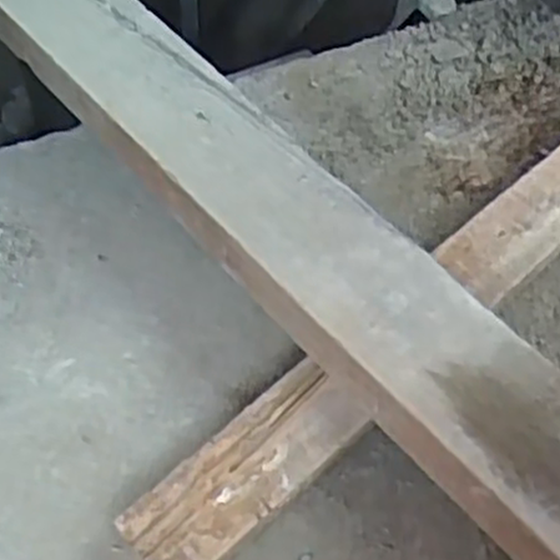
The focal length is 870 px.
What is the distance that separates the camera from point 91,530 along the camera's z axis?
58.9 cm

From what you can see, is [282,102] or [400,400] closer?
[400,400]

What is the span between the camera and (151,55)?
72.0 cm

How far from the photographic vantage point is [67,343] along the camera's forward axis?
0.679 m

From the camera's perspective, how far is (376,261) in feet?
2.014

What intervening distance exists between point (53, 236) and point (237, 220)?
203 millimetres

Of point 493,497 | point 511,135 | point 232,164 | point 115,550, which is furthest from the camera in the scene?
point 511,135

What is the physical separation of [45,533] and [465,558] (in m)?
0.282

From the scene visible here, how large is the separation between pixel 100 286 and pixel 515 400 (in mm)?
345

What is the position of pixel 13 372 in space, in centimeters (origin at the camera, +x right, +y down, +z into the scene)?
(-20.1, 6.9, 66.0)

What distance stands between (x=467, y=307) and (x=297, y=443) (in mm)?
148

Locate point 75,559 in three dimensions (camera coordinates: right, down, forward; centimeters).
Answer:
(-13.5, 18.4, 57.8)

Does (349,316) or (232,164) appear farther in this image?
(232,164)

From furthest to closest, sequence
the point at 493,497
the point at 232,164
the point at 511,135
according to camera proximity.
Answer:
the point at 511,135 → the point at 232,164 → the point at 493,497

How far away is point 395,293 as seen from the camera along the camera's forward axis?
0.597m

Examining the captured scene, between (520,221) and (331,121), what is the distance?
0.231m

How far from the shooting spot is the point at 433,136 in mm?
838

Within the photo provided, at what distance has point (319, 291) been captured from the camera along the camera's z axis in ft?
1.947

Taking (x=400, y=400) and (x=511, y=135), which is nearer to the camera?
(x=400, y=400)

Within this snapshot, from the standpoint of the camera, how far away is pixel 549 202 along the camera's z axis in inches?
28.24

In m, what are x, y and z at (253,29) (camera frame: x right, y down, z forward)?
(-0.046, -0.445, 1.535)

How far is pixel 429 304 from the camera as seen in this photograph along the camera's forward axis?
59.1 cm

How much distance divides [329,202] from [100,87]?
0.213m
